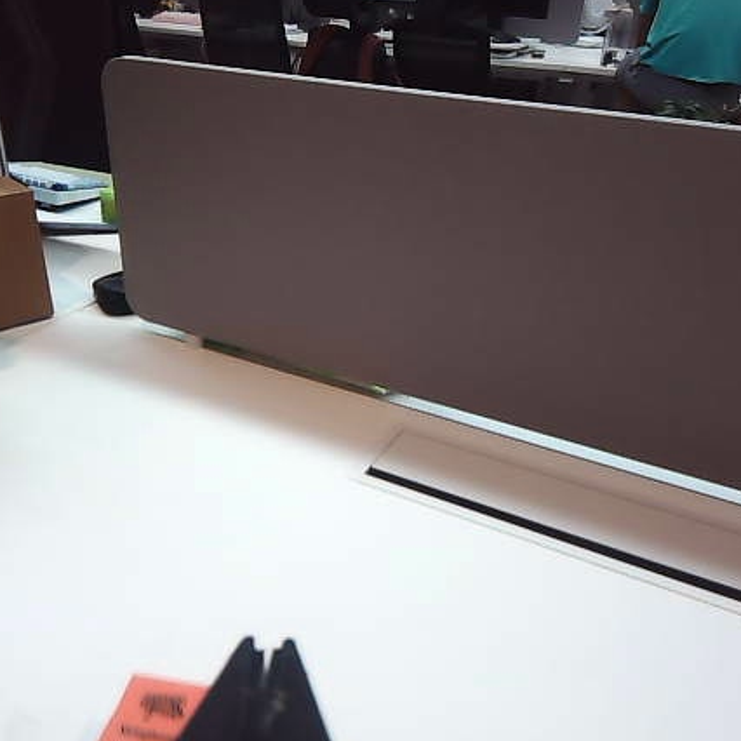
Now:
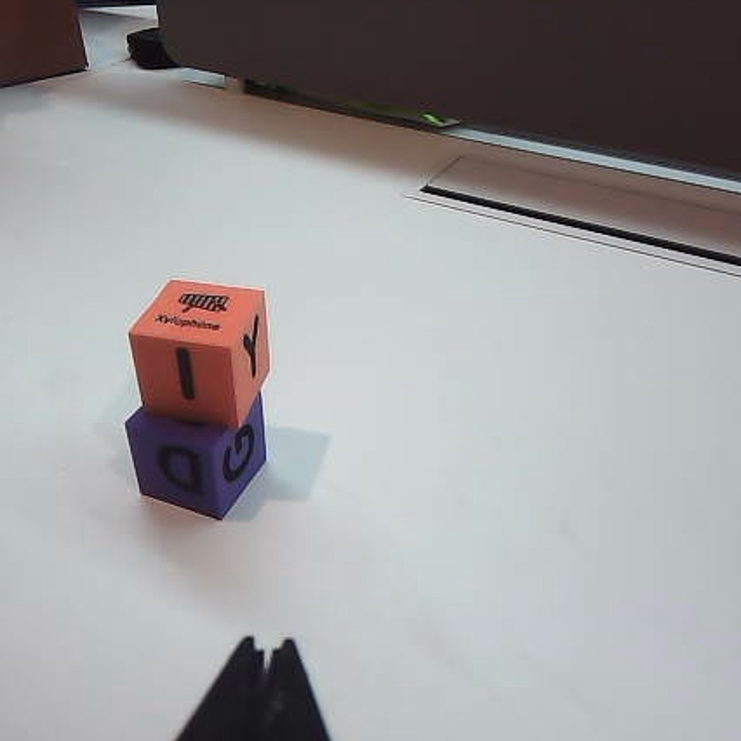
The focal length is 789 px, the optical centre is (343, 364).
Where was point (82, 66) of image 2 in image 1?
[49, 314]
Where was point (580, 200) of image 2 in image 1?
[511, 486]
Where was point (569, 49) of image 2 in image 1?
[496, 350]
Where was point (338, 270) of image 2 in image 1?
[290, 578]
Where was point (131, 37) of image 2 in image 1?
[96, 284]
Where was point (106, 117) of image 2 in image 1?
[71, 377]
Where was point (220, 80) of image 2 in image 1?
[179, 335]
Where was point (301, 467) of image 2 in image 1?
out of view
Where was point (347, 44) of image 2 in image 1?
[298, 321]
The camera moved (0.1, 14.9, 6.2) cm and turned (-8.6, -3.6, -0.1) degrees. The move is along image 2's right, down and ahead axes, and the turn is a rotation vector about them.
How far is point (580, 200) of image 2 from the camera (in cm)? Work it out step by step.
In image 1: (511, 486)
Lens distortion: small
Corrected for the turn = (511, 486) rotated by (8.6, 3.6, 0.1) degrees = (561, 368)
Disparity in y = 368 - 200 = 168 px
Pixels from centre = 368 - 364 = 4 px
Depth = (focal length * move down - pixels from centre * move ahead) / disparity = (789 * 14.9 - 4 * 6.2) / 168 = (11756.1 - 24.8) / 168 = 11731.3 / 168 = 69.8 cm
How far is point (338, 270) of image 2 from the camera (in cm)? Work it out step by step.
In image 1: (290, 578)
Lens distortion: small
Corrected for the turn = (290, 578) rotated by (8.6, 3.6, 0.1) degrees = (340, 455)
Disparity in y = 455 - 270 = 185 px
Pixels from centre = 455 - 364 = 91 px
Depth = (focal length * move down - pixels from centre * move ahead) / disparity = (789 * 14.9 - 91 * 6.2) / 185 = (11756.1 - 564.2) / 185 = 11191.9 / 185 = 60.5 cm
